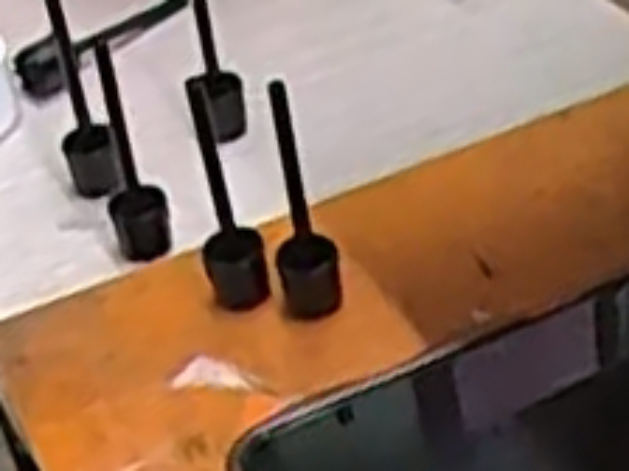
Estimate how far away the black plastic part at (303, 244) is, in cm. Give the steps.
Edges: (282, 80), (304, 321)
Physical span ≈ 5.6 cm
Span in the image = √((304 - 282)² + (321 - 80)²) = 242 px
Focal length ≈ 1710 px
Depth = focal length × physical span / span in the image = 1710 × 5.6 / 242 = 39.6 cm
